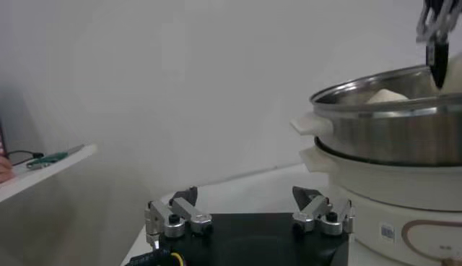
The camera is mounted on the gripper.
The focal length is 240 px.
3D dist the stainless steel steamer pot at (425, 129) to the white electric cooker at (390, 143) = 3.5 centimeters
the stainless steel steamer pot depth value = 23.4 centimeters
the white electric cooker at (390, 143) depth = 25.9 centimeters
